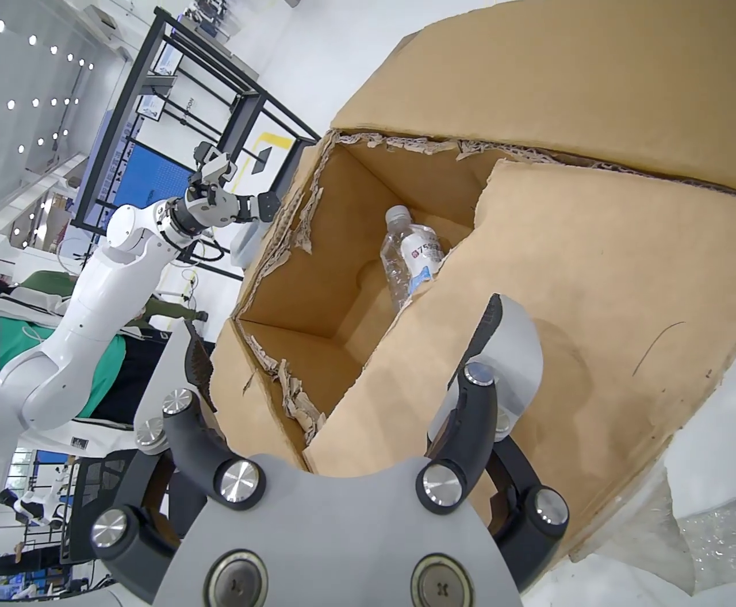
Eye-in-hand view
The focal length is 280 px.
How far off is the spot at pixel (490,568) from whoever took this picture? 4.8 cm
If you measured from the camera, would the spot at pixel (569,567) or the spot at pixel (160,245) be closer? The spot at pixel (569,567)
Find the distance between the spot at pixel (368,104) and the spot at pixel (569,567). 40.0 cm
